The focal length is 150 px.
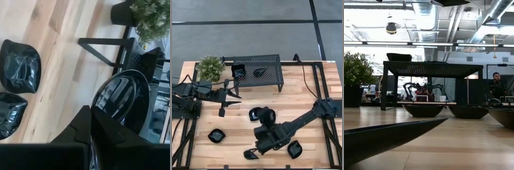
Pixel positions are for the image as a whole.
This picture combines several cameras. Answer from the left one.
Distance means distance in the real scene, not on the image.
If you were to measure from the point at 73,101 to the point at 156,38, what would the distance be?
29.2cm

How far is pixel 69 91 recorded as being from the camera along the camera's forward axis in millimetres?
423

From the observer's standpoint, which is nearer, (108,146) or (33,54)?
(108,146)

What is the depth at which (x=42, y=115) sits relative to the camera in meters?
0.36

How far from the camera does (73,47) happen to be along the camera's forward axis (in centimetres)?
40.6

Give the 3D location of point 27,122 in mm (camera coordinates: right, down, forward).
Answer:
(-126, 82, 327)

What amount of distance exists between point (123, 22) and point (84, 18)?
16.4 cm

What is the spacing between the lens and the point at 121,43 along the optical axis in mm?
343

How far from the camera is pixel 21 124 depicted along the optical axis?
317mm

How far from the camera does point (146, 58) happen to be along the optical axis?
0.37 m

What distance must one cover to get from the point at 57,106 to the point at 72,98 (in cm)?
5.8

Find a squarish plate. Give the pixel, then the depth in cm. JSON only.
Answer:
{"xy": [19, 65], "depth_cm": 26.7}

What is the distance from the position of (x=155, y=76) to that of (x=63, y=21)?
0.25 m

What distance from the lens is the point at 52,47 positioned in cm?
35.0

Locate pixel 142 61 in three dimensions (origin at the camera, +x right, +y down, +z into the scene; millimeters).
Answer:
(137, -56, 375)

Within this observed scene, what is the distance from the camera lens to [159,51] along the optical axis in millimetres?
363

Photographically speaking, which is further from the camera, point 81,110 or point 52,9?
point 52,9

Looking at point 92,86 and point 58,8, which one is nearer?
point 58,8
